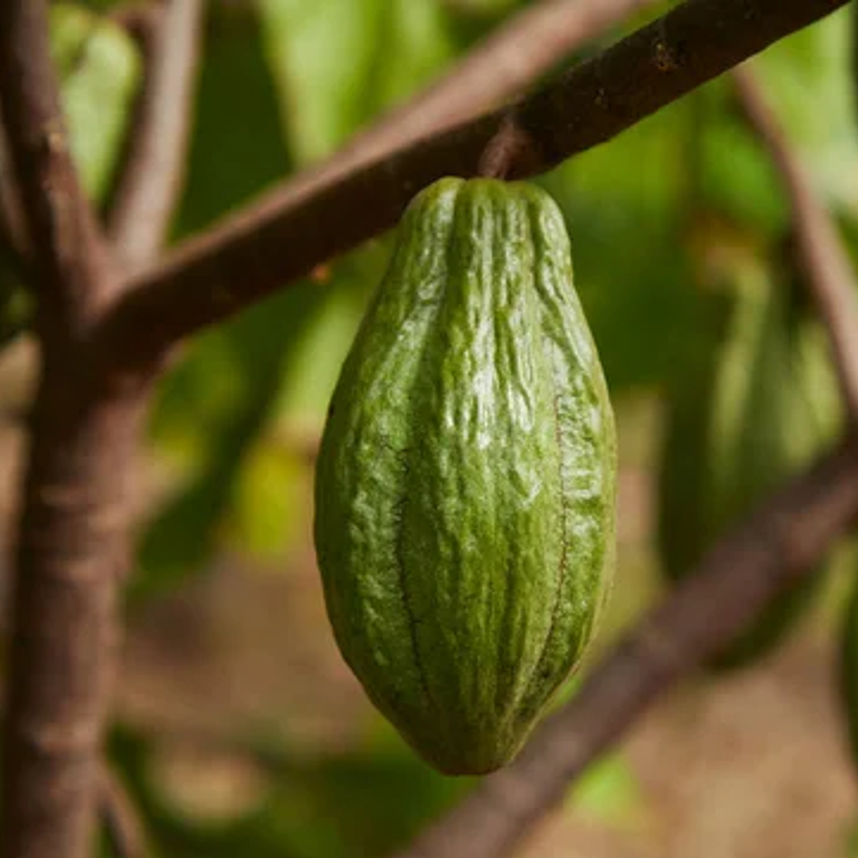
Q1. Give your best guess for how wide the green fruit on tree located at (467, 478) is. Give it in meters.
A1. 0.074

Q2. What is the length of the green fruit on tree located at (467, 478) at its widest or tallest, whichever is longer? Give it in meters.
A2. 0.147

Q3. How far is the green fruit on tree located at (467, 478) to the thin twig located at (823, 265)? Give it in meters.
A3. 0.410

